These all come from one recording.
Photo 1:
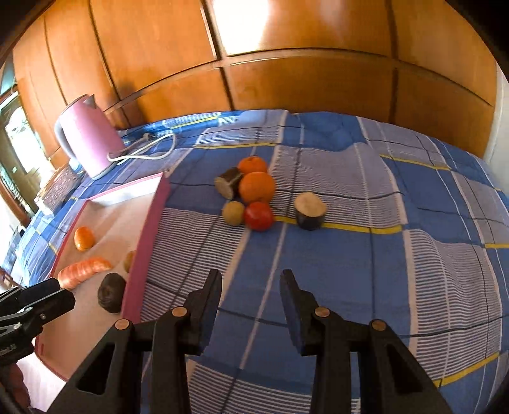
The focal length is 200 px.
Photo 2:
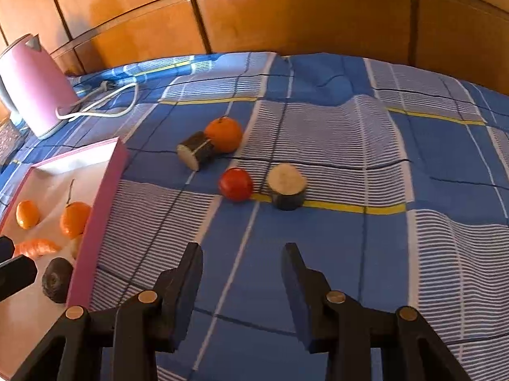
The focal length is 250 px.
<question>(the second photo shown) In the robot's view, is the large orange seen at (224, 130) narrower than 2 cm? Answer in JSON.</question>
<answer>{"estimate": false}</answer>
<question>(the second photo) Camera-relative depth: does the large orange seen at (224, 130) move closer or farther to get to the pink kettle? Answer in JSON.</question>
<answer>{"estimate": "farther"}</answer>
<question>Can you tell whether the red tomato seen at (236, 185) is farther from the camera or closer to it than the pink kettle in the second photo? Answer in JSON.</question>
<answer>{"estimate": "closer"}</answer>
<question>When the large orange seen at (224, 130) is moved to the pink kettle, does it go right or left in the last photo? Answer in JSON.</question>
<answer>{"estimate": "left"}</answer>
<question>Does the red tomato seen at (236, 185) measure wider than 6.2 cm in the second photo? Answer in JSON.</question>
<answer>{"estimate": false}</answer>
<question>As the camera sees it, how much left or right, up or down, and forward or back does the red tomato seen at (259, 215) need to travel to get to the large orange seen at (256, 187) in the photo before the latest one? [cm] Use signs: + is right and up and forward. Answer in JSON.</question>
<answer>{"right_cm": -0.3, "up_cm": 3.2, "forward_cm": 1.6}</answer>
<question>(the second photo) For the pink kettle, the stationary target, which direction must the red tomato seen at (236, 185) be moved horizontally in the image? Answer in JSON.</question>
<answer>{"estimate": "left"}</answer>
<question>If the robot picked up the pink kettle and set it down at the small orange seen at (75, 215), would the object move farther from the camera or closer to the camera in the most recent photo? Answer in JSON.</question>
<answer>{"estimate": "closer"}</answer>
